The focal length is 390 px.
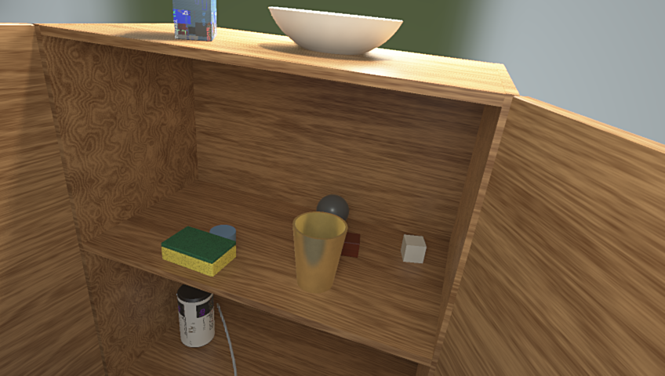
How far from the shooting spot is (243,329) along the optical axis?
841mm

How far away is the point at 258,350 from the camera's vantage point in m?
0.794

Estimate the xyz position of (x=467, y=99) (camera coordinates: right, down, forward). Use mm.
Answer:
(112, -73, 327)

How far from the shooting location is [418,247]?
598 mm

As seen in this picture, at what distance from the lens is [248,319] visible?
2.852 ft

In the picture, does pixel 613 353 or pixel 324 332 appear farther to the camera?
pixel 324 332

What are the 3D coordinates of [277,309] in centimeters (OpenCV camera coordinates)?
(-6.8, 15.1, 48.9)

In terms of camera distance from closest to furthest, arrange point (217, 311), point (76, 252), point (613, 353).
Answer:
point (613, 353)
point (76, 252)
point (217, 311)

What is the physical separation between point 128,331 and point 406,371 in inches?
20.82

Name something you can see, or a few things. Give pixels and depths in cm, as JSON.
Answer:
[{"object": "bowl", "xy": [334, 30], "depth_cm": 42.6}, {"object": "cube", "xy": [413, 248], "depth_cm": 59.8}, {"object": "cup", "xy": [317, 251], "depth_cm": 48.5}, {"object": "ball", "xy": [334, 206], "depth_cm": 65.1}]

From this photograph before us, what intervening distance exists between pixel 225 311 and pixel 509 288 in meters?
0.712

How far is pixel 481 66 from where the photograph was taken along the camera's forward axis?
49.4 centimetres

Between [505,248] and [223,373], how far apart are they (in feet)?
2.027

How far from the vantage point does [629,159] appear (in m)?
0.216

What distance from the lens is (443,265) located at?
0.608 meters

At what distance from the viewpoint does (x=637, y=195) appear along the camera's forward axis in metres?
0.211

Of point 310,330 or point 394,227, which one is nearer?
point 394,227

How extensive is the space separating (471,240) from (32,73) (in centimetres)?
52.3
